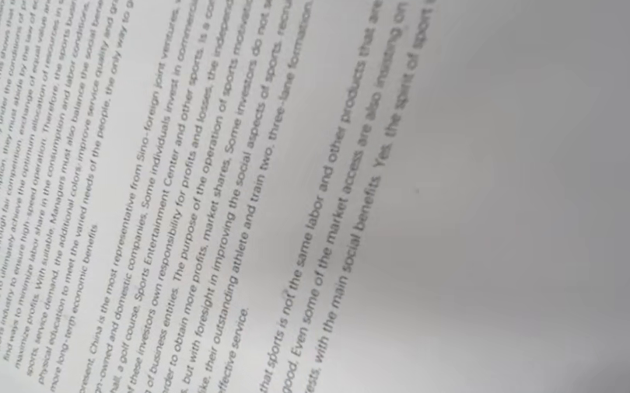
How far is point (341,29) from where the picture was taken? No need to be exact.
145 millimetres
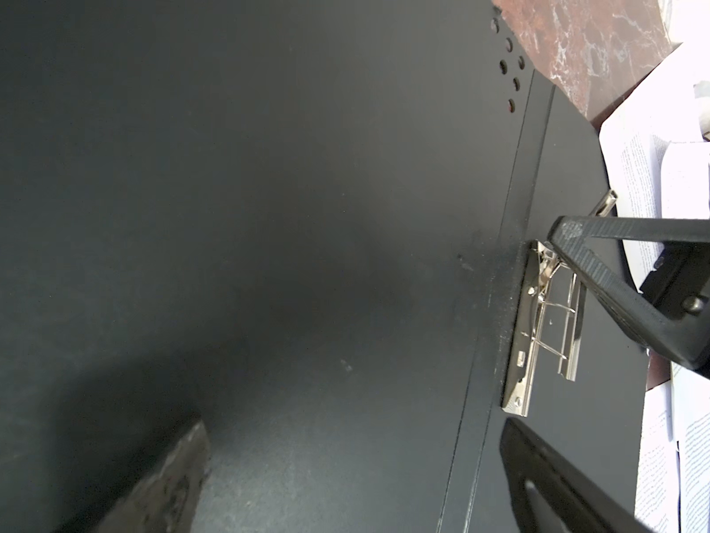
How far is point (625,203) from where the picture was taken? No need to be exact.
273 millimetres
